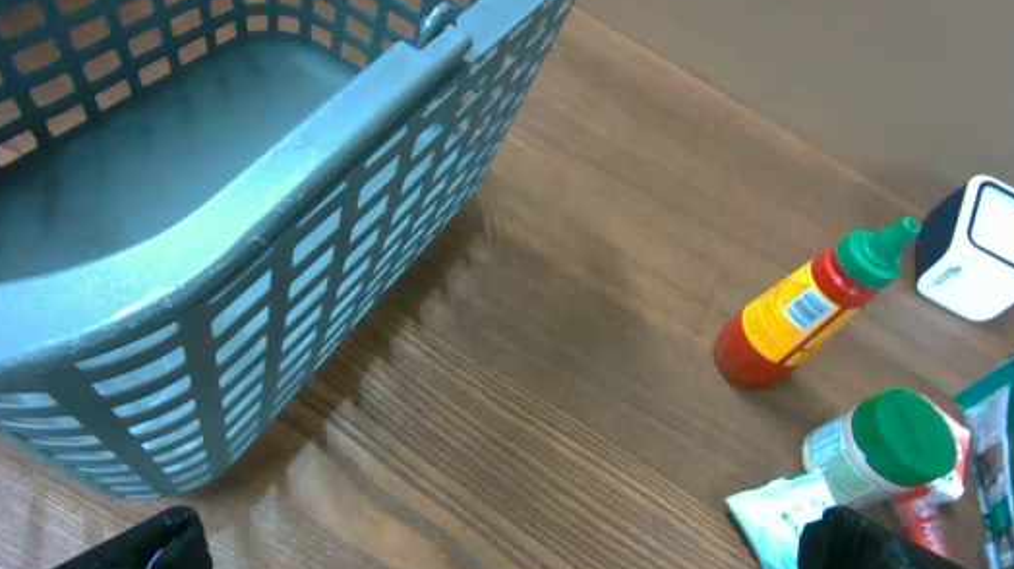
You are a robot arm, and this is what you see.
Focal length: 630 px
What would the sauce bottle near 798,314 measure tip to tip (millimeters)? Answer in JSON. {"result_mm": 179}
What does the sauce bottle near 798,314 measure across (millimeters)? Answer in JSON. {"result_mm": 47}
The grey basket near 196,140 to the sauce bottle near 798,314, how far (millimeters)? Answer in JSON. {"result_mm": 448}
